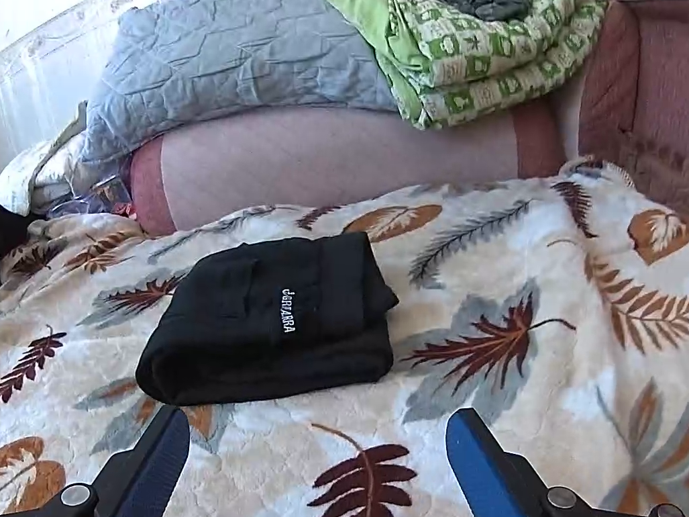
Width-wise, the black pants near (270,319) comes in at 0.19 m.
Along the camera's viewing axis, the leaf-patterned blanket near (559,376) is 0.24 m out.
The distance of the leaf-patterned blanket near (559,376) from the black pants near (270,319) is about 0.21 m.
